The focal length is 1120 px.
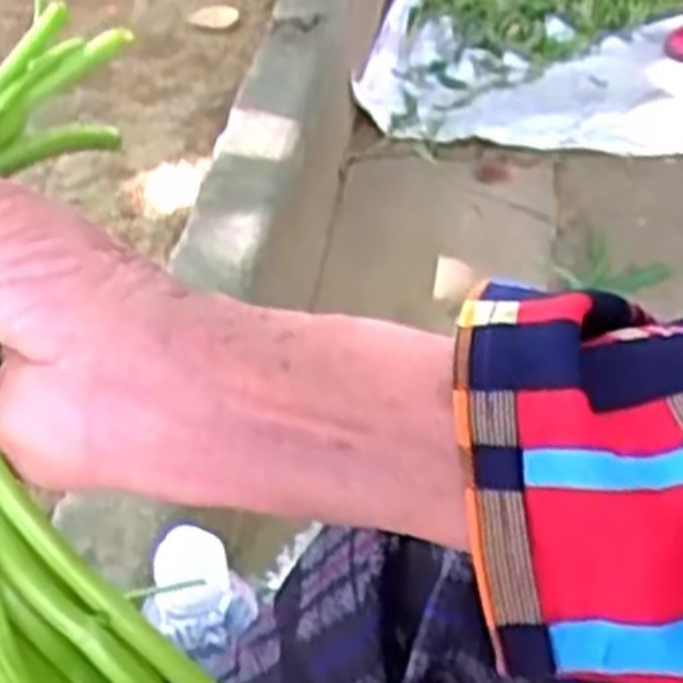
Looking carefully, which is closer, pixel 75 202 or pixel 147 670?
pixel 147 670

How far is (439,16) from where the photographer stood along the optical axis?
56.81 inches

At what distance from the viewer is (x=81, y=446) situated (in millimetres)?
260

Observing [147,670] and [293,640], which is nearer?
[147,670]

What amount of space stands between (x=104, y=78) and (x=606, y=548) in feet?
3.674

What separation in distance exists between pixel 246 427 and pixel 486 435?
0.056 meters

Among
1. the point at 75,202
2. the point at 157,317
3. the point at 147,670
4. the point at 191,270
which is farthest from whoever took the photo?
the point at 75,202

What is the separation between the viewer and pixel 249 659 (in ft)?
1.375

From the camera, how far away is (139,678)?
0.287 meters

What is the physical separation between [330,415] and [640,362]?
7.7 cm

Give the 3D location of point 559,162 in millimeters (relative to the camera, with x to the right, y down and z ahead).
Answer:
(239, -197, 1221)

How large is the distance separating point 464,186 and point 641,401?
959 millimetres

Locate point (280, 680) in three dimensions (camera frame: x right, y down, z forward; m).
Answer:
(-0.022, 0.119, 0.400)

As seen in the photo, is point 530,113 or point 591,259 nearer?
point 591,259

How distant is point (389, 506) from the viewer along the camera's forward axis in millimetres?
269

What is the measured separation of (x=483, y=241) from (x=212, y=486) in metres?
0.920

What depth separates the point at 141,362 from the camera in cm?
25.7

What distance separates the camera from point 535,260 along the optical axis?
1140 millimetres

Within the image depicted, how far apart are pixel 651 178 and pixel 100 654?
100.3 cm

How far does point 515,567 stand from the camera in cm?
26.3

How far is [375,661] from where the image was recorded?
1.112 ft

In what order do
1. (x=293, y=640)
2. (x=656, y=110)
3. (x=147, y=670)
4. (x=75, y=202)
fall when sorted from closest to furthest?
1. (x=147, y=670)
2. (x=293, y=640)
3. (x=75, y=202)
4. (x=656, y=110)

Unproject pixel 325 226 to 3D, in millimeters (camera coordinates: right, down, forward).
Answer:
(-17, -119, 1154)
